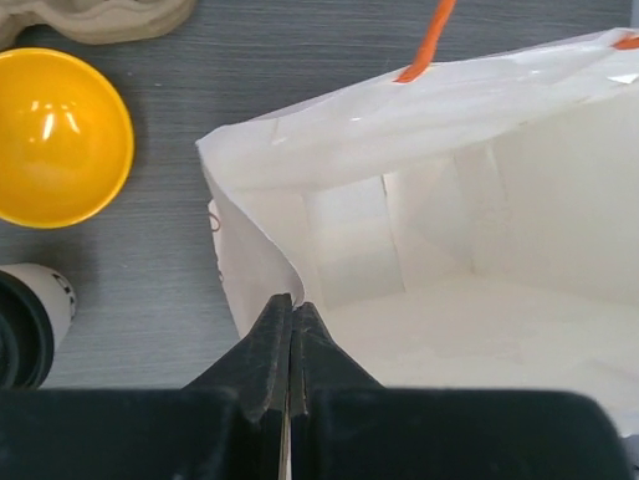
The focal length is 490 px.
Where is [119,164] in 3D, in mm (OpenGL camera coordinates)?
(-132, 50, -318)

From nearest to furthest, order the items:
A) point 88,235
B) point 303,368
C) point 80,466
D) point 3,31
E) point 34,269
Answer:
1. point 80,466
2. point 303,368
3. point 3,31
4. point 34,269
5. point 88,235

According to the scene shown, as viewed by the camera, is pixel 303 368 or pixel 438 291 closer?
pixel 303 368

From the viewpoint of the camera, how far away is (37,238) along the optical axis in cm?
35.6

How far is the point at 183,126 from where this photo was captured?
1.227 ft

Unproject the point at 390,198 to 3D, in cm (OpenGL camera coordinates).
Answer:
(5.7, 3.3, -39.7)

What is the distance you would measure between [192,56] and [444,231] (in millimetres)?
242

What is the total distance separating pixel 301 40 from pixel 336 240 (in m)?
0.16

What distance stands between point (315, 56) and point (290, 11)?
39 millimetres

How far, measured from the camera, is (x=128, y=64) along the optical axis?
0.36m

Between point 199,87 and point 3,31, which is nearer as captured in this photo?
point 3,31

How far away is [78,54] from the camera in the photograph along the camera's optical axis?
35.3cm

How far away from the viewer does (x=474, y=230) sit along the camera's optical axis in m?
0.40

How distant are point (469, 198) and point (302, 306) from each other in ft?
0.95

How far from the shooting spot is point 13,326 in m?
0.24

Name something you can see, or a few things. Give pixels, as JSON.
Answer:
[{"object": "bag wall", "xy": [261, 225]}]

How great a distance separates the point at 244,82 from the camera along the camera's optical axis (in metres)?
0.38

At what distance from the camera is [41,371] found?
258 mm
